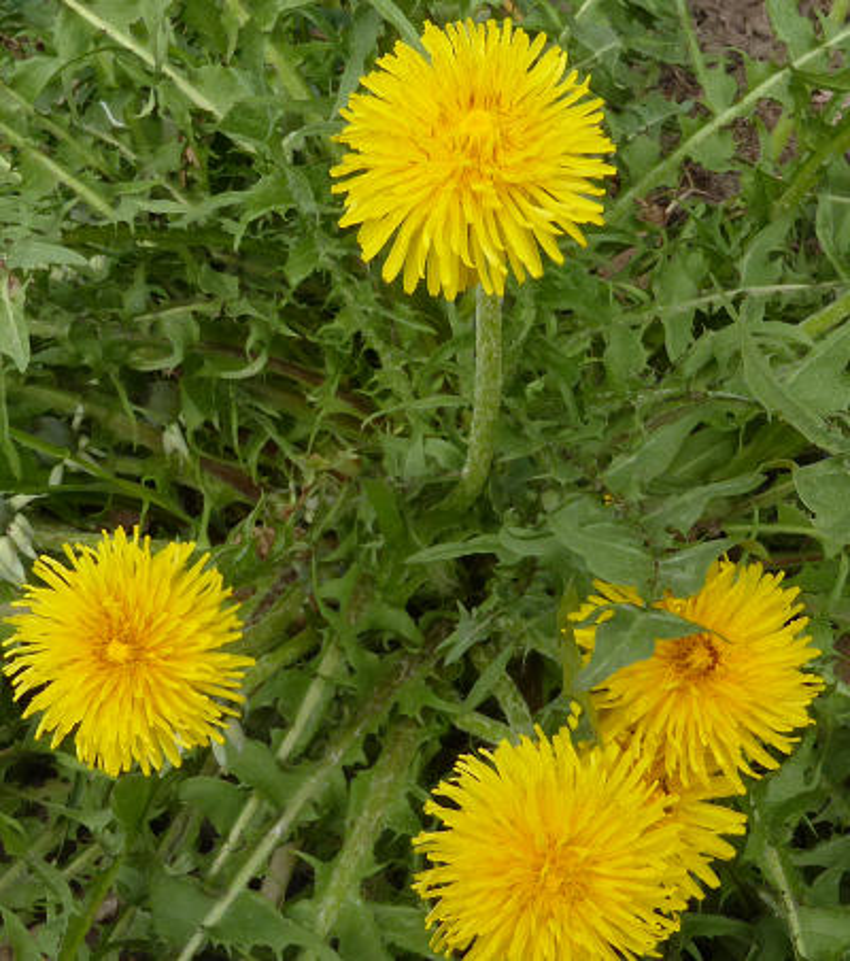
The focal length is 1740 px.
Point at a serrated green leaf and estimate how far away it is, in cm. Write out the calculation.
Pixel: (602, 543)
Opposite edges: (557, 511), (651, 577)
Span in pixels = √((651 − 557)² + (577 − 511)²) = 115 px
Physical span ≈ 2.0 cm
Distance = focal length × physical span / span in pixels = 1740 × 2.0 / 115 = 30.3 cm
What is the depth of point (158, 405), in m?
0.41
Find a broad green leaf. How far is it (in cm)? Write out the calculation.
Pixel: (627, 641)
Opposite edges: (576, 679), (674, 615)
Span in pixels = √((674 − 576)² + (679 − 615)²) = 117 px
Physical span ≈ 1.9 cm
Distance = focal length × physical span / span in pixels = 1740 × 1.9 / 117 = 28.3 cm
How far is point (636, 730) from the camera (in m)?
0.31
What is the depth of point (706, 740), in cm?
29.3
